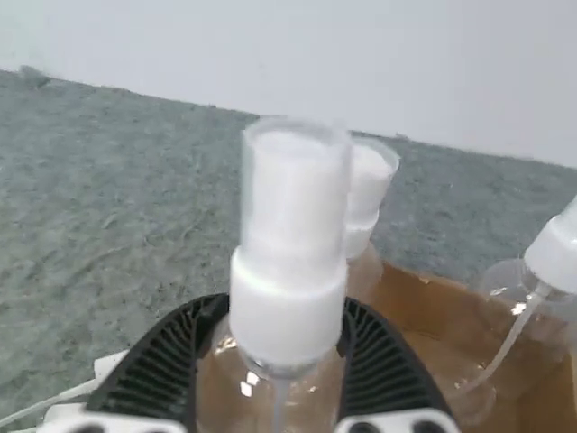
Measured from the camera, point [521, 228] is 16.1 inches away.
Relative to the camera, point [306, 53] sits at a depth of 18.8 inches.
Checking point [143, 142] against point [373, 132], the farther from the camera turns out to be point [373, 132].
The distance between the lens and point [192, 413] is 3.1 inches.
